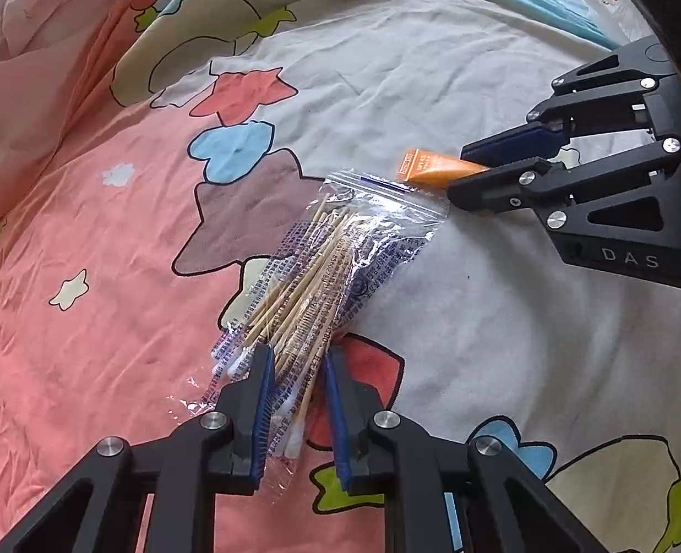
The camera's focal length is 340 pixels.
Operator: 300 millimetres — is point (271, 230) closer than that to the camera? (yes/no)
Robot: Yes.
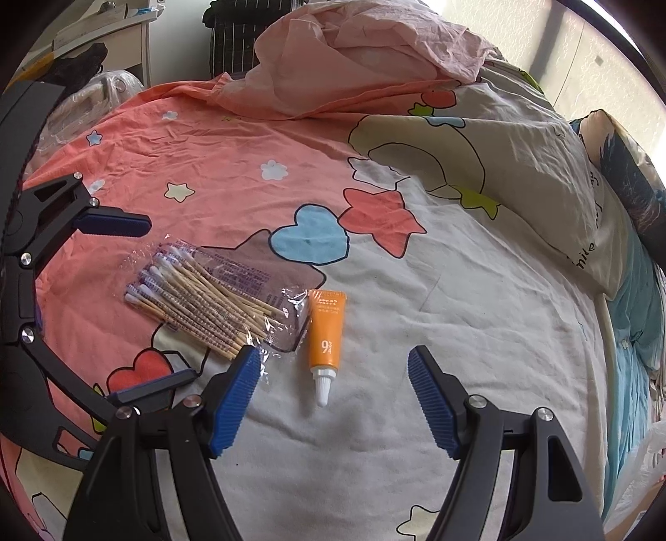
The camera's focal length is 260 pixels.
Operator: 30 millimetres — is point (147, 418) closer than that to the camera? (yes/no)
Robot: No.
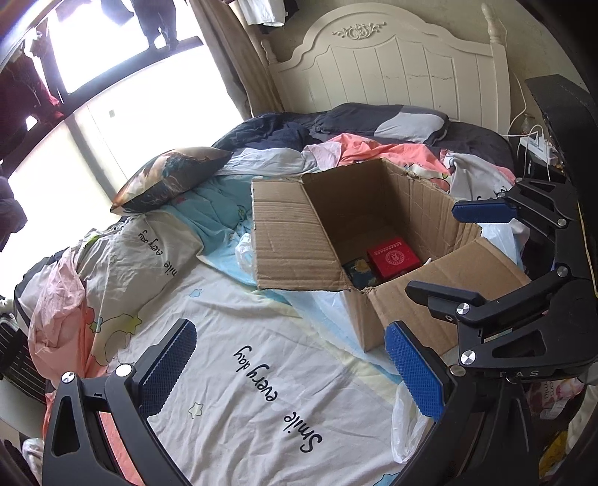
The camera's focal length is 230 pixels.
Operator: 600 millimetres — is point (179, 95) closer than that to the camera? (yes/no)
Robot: No.
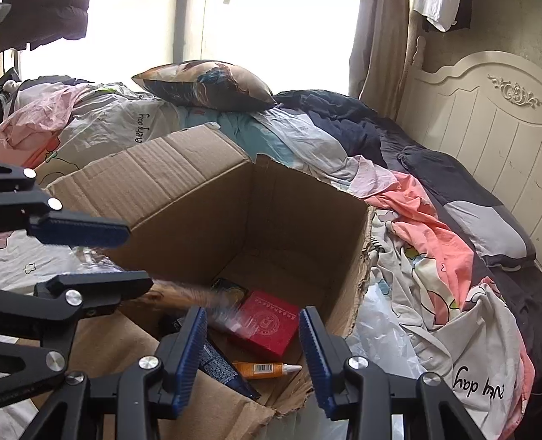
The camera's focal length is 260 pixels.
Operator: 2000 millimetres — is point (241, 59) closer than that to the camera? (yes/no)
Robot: Yes.
